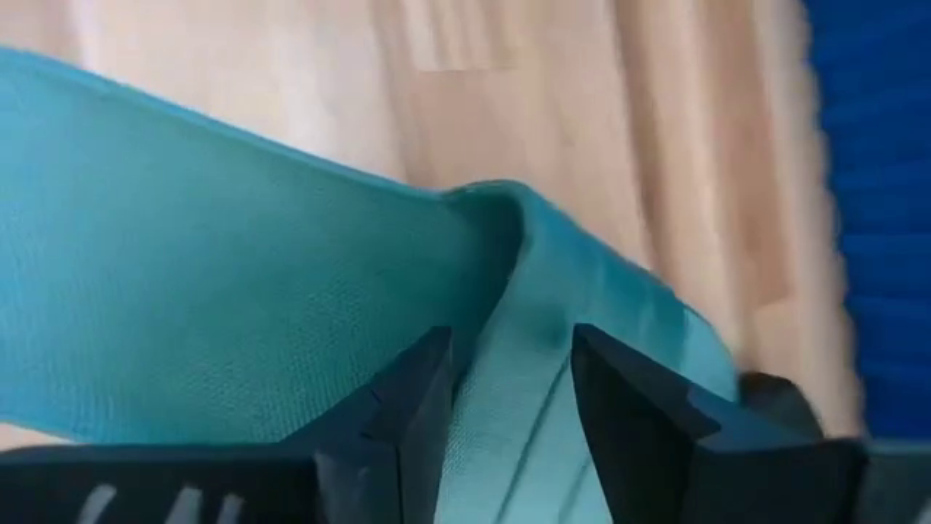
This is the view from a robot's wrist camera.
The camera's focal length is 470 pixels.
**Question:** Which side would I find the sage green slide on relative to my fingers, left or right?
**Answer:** left

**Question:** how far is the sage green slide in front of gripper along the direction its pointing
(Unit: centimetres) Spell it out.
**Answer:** three centimetres

